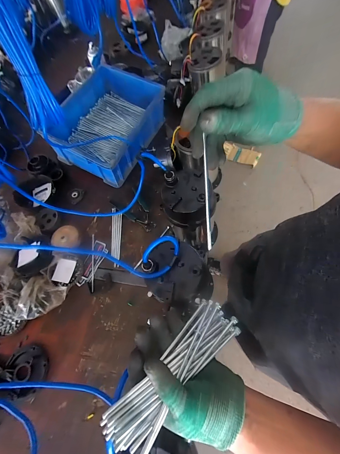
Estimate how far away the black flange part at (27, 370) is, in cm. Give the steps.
Edges: (25, 345), (25, 397)
Actual size: about 13.9 cm
Apparent size = 397 - 345 = 52 px
Focal length: about 200 px
Distance from the camera = focal length * actual size / apparent size = 200 * 13.9 / 52 = 53.5 cm
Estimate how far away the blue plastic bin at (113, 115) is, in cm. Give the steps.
Edges: (132, 74), (84, 170)
Actual size: about 41.5 cm
Apparent size = sqrt((132 - 84)^2 + (170 - 74)^2) = 107 px
Distance from the camera = focal length * actual size / apparent size = 200 * 41.5 / 107 = 77.6 cm
